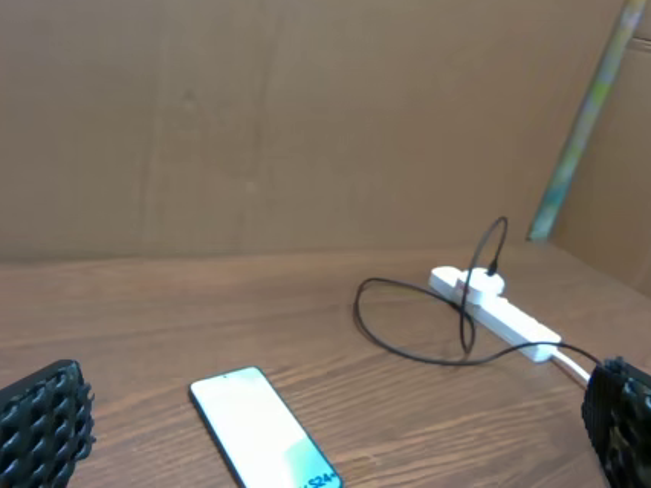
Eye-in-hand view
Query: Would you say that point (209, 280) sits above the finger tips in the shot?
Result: Yes.
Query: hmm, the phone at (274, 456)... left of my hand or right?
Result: Measured against the claw, the phone at (274, 456) lies left.
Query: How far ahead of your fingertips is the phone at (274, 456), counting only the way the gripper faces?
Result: The along-axis distance from the fingertips to the phone at (274, 456) works out to 209 mm.
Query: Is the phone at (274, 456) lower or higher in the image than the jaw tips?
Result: The phone at (274, 456) is lower in the image.
